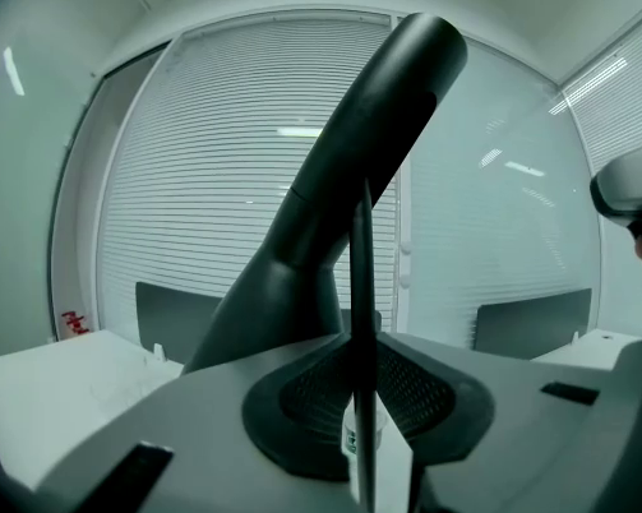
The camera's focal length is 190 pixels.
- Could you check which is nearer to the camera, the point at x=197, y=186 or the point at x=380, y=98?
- The point at x=380, y=98, it seems.
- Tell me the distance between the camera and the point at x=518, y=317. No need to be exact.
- It's 430 millimeters away.
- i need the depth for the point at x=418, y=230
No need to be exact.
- It's 513 millimeters away.
